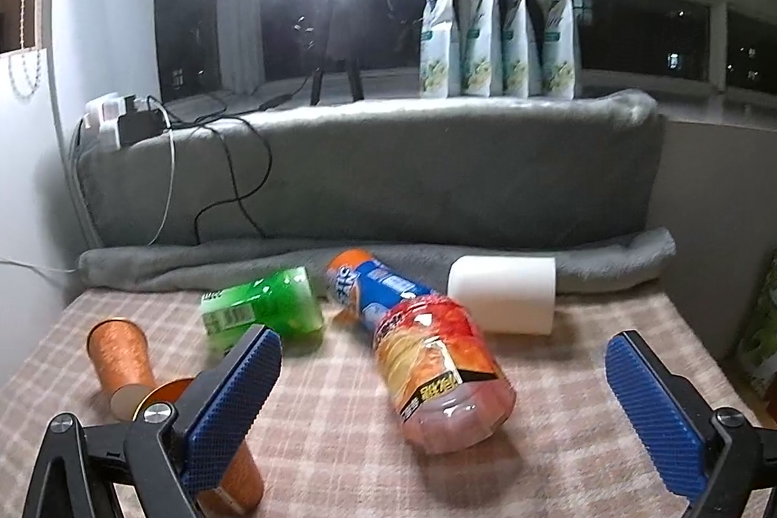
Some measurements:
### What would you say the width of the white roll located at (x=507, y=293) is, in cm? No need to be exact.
About 10 cm.

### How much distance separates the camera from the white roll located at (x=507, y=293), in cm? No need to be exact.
About 35 cm.

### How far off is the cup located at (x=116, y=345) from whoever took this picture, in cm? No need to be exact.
About 26 cm.

